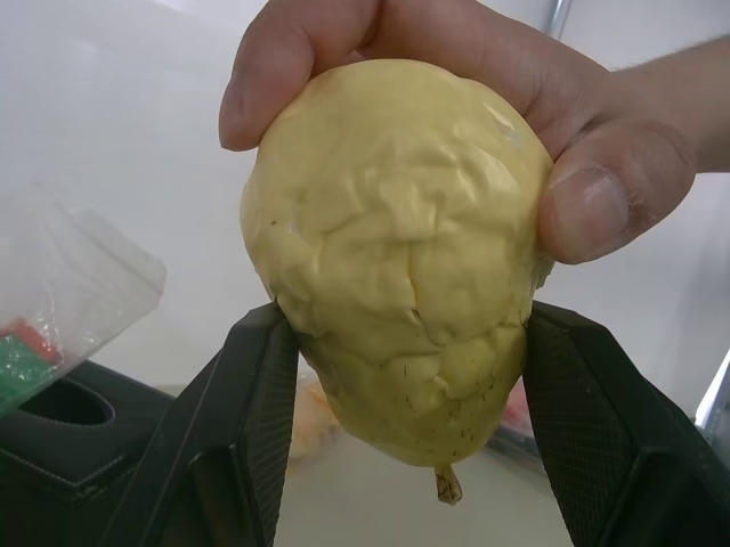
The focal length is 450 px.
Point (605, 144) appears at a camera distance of 8.2 cm.
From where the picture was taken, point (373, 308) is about 7.4 cm away.
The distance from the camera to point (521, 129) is 8.1 cm.
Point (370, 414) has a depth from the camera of 8.9 cm.
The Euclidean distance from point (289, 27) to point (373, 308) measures 5.7 cm.
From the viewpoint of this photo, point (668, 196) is 8.5 cm away.
